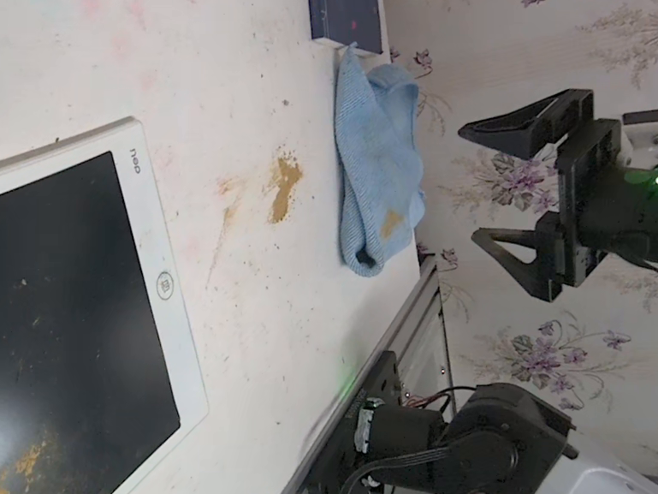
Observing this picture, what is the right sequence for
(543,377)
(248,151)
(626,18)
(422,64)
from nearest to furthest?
(248,151)
(626,18)
(422,64)
(543,377)

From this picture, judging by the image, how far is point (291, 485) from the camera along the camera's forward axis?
0.412 m

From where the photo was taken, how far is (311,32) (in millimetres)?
477

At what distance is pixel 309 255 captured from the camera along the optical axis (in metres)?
0.455

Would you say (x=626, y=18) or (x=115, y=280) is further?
(x=626, y=18)

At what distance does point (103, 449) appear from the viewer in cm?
24.6

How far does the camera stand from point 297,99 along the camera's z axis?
447mm

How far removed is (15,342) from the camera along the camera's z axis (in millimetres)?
204

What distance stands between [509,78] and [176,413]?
0.565 meters

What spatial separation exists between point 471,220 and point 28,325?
643 mm

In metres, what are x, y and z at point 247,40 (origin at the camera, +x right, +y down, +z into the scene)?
(-0.056, -0.127, 0.382)

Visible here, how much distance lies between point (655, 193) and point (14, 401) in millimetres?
410

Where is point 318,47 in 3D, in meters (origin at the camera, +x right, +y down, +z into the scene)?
(-0.013, -0.152, 0.488)

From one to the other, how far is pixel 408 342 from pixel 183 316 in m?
0.412

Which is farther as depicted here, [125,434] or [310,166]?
[310,166]

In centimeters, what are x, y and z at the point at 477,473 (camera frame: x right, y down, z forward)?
(10.2, 15.6, 45.4)

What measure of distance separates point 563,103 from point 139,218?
1.063 ft

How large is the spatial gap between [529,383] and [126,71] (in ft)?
2.275

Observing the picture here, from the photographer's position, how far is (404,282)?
2.211 feet

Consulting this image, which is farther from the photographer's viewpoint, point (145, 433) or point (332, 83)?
point (332, 83)

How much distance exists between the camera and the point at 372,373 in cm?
56.6

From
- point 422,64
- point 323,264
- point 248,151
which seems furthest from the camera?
point 422,64

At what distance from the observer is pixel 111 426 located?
0.823ft
